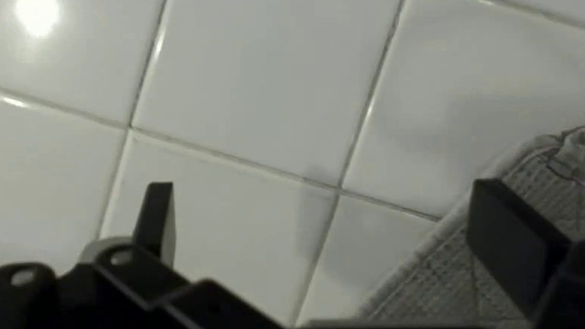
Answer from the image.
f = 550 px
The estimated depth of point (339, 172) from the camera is 28 cm.
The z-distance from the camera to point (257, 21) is 27 cm.
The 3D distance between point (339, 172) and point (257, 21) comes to 9 cm.
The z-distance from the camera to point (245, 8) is 27 cm.
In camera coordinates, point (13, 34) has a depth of 26 cm.
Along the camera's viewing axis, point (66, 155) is 27 cm out.
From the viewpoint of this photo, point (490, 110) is 28 cm away.
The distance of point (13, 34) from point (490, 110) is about 24 cm.
